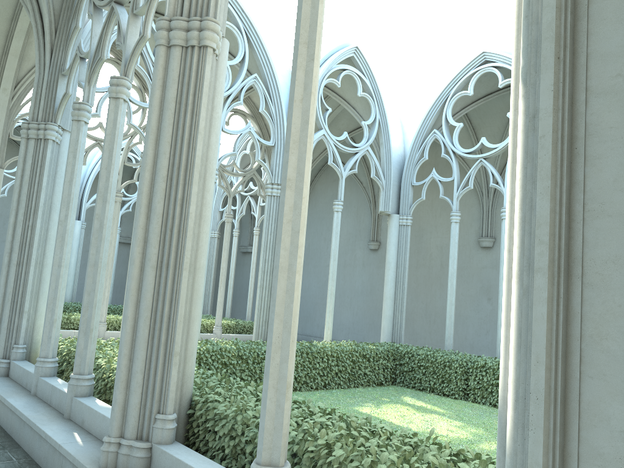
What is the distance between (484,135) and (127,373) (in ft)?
45.9

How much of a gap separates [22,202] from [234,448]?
5.72 metres

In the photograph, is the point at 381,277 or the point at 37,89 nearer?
the point at 37,89

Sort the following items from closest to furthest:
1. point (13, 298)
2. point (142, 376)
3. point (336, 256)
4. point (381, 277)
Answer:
1. point (142, 376)
2. point (13, 298)
3. point (336, 256)
4. point (381, 277)

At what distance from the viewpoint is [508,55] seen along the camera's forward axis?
1190 centimetres

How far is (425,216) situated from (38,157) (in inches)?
513

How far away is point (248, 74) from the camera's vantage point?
11.6 metres

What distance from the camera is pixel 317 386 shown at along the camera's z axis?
1039 cm

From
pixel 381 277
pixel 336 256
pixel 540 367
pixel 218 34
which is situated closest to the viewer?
pixel 540 367

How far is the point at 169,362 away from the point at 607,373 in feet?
11.0

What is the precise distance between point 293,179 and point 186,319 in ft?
5.72

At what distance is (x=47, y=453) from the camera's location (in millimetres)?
5039

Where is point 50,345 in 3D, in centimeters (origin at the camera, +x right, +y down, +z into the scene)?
(-320, 136, 663)

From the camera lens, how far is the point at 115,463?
418 cm

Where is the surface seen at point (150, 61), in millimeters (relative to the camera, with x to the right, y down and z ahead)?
(-2803, -2983, 9363)

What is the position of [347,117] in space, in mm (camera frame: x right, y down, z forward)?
(1092, -3637, 16843)

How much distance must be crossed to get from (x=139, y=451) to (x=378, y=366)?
26.4 feet

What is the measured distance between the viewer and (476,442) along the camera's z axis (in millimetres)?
7213

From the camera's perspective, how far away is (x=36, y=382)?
21.5 feet

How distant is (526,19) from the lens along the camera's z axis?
2175 mm

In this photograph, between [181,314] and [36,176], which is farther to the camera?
[36,176]

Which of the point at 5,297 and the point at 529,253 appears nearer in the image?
the point at 529,253

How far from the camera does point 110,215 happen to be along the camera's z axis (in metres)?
5.94
